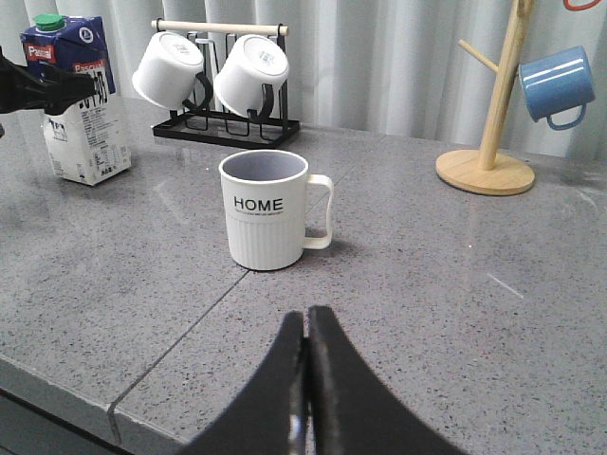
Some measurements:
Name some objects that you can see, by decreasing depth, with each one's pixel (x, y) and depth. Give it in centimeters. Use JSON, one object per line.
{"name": "black metal dish rack", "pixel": [206, 124], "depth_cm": 85.0}
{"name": "white mug", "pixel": [169, 68], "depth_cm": 69.9}
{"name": "white mug", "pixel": [251, 77], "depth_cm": 65.1}
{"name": "wooden mug tree", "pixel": [483, 171], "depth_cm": 63.5}
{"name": "blue mug", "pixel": [561, 81], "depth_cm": 53.5}
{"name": "white mug", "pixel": [264, 191], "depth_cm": 40.4}

